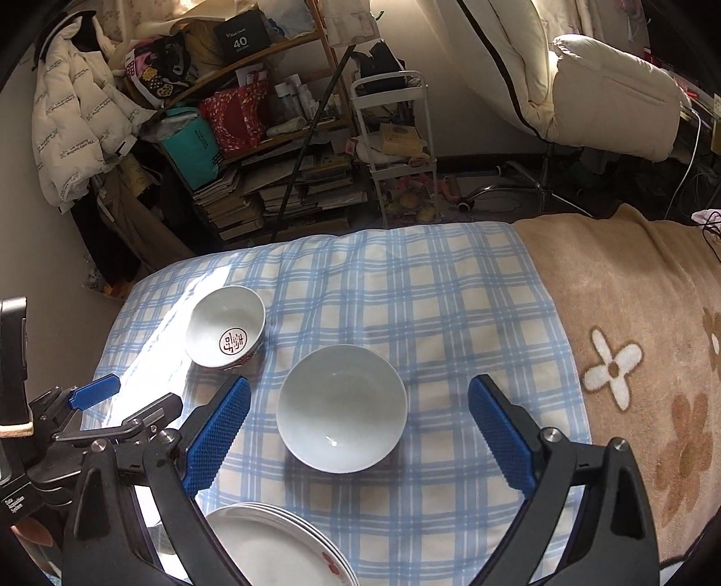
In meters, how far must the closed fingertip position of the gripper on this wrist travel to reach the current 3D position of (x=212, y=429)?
0.073

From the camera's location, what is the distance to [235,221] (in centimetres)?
103.0

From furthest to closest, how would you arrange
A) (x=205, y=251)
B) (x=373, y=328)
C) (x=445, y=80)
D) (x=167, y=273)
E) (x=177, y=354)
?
1. (x=205, y=251)
2. (x=445, y=80)
3. (x=167, y=273)
4. (x=177, y=354)
5. (x=373, y=328)

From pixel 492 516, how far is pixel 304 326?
287 mm

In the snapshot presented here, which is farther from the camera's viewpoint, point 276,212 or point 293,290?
point 276,212

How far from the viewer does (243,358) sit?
11.24 inches

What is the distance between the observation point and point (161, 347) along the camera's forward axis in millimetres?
367

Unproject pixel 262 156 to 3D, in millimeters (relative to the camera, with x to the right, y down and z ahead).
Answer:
(-353, -519, 871)

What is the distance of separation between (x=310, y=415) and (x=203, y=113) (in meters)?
0.973

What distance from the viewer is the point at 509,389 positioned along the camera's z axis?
22.3cm

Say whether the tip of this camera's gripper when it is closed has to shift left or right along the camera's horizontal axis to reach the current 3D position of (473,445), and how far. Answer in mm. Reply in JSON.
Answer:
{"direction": "right", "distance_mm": 99}

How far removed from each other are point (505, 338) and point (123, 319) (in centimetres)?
73.3

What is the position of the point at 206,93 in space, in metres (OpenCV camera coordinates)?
(-0.523, -0.703, 0.647)

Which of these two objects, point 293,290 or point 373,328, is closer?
point 373,328

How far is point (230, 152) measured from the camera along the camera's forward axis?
0.804m

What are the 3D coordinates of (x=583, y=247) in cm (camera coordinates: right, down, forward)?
(32.1, -7.4, 29.9)

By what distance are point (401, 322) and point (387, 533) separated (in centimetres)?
21.9

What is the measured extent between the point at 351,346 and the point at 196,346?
8.23 inches

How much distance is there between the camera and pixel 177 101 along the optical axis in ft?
2.006

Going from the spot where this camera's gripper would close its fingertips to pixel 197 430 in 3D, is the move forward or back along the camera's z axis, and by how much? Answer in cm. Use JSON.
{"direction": "back", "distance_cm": 5.6}

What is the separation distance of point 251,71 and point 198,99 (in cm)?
20.6

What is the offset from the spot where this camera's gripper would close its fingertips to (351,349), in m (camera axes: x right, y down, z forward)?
(-0.008, 0.007, 0.108)

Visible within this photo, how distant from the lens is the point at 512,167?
0.983 metres

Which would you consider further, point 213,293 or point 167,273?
point 167,273

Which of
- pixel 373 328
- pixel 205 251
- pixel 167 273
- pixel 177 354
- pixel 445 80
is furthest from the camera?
pixel 205 251

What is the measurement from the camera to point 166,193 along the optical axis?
89.6 cm

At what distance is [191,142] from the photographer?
700 millimetres
